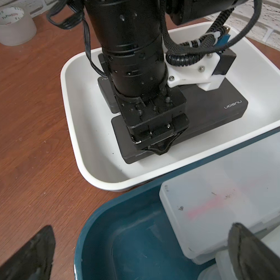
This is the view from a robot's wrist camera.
The lateral move that lines the hand up with the black cases at x=211, y=110 is 4.0 in to the right.
The alignment correction needed for the blue tray at x=88, y=239 in the gripper frame is 2.4 in to the left and 4.1 in down.
Moving straight along its axis, the tool tip reaches the level of the frosted cases at x=261, y=178 after 3.8 in.
Along the tool axis, the blue tray at x=88, y=239 sits beyond the tool tip by 2.8 in.
The gripper's remaining advance to be level with the black cases at x=211, y=110 is 8.1 in.
The left/right displacement of the frosted cases at x=261, y=178 relative to the tool tip is 5.0 in to the right.
